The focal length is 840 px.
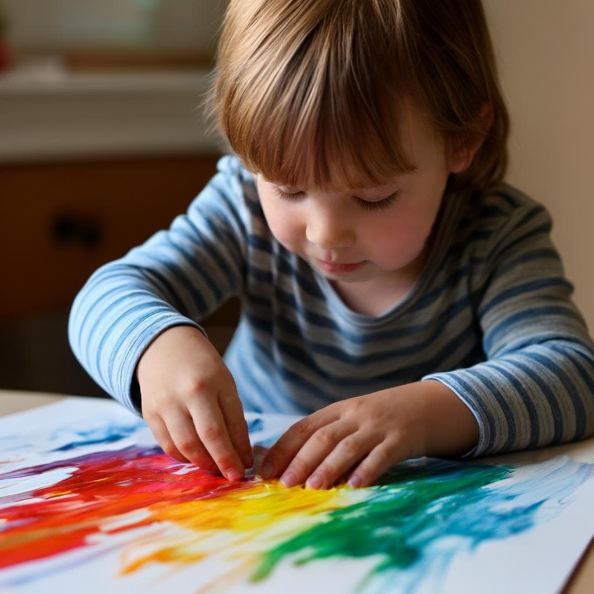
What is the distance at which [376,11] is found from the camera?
0.58 metres

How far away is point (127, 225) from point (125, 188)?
7 cm

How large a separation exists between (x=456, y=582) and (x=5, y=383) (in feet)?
4.76

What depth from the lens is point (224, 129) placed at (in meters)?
0.64

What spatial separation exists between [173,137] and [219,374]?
1101mm

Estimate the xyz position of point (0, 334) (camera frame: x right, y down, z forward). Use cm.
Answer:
(-60, 8, 171)

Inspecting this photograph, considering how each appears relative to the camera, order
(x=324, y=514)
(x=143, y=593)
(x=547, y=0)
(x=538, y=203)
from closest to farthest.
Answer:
(x=143, y=593) < (x=324, y=514) < (x=538, y=203) < (x=547, y=0)

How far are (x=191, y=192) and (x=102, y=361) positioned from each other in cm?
102

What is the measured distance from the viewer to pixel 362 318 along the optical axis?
2.54ft

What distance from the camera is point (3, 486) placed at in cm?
51

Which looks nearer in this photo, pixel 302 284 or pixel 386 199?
pixel 386 199

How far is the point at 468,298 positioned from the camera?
76 centimetres

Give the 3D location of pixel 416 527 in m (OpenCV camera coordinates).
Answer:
(0.06, 0.12, 0.44)

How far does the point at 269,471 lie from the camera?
531mm

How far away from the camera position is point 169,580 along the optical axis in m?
0.39

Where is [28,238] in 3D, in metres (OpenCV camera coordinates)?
(-0.46, -0.10, 1.46)

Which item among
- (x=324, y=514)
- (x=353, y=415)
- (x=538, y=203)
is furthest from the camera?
(x=538, y=203)

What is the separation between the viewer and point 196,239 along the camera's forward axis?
30.5 inches

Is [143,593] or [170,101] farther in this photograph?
[170,101]

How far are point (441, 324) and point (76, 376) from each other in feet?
3.61

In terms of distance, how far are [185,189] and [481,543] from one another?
4.19ft

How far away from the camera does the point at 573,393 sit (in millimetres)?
607
